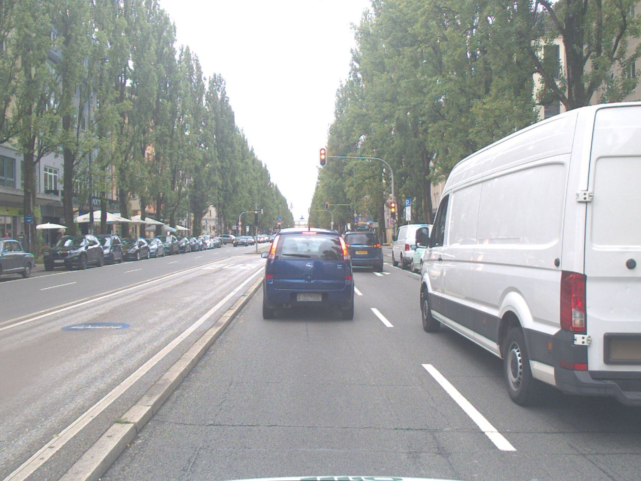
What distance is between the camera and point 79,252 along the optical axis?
3126cm

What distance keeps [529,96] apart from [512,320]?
20052 mm

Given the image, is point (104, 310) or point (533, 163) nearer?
point (533, 163)

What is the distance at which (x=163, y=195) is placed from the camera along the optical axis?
7416 cm

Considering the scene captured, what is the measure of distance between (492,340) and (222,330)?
436cm

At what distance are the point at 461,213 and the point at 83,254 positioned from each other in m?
26.5

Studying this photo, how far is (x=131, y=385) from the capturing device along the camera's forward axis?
19.7ft

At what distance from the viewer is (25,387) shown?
5903 millimetres

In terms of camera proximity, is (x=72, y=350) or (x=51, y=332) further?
(x=51, y=332)

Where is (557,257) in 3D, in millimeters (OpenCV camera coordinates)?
(1915, 130, 5235)

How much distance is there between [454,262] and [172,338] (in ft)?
12.7

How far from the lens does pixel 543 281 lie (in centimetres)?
544

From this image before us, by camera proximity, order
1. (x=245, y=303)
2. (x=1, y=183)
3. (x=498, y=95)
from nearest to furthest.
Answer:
(x=245, y=303)
(x=498, y=95)
(x=1, y=183)

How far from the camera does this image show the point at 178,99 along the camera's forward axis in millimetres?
73719

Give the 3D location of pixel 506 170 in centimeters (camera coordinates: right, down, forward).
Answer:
(192, -69, 670)

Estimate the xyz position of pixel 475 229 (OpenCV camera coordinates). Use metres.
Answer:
(1.84, -0.13, 7.66)

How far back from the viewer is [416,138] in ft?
167

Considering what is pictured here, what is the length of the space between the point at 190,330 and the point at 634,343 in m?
6.25

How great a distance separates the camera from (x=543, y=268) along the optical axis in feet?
17.9

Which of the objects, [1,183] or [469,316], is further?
[1,183]

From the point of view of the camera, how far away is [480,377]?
276 inches

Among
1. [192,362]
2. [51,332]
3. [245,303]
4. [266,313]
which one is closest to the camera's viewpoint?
[192,362]

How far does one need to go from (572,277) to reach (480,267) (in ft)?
7.32
